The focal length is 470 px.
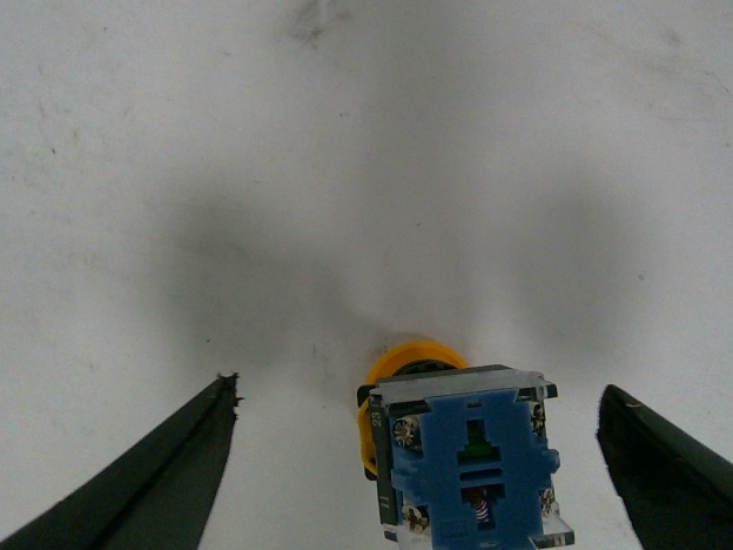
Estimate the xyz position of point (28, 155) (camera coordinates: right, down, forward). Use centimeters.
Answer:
(-11.5, -4.1, 15.9)

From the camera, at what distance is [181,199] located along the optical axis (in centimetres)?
16.0

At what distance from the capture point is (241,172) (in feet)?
0.532

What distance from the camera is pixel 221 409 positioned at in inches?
3.53

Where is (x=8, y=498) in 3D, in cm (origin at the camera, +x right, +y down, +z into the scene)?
(-11.4, 7.1, 14.8)

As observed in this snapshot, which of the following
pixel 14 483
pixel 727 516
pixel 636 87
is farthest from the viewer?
pixel 636 87

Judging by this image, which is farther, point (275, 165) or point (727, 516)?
point (275, 165)

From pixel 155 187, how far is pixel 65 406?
7.8 centimetres

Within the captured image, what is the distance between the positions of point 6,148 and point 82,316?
0.064m

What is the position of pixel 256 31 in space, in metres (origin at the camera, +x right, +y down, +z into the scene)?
(-0.039, -0.087, 0.168)

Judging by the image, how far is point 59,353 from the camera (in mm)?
153

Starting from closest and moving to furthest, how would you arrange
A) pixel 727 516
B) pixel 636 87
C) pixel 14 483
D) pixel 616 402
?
pixel 727 516 < pixel 616 402 < pixel 14 483 < pixel 636 87

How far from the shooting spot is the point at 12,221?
6.18 inches

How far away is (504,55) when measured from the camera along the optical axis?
6.77 inches

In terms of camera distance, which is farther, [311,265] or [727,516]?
[311,265]

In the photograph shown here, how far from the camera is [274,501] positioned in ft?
0.496

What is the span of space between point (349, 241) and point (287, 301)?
2.9cm

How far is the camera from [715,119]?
0.568 ft

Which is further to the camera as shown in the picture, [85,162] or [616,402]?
[85,162]

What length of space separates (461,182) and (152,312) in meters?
0.115

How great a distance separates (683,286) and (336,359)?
127 millimetres

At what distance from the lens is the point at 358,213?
163 mm

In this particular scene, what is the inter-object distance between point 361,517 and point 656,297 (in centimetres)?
12.8
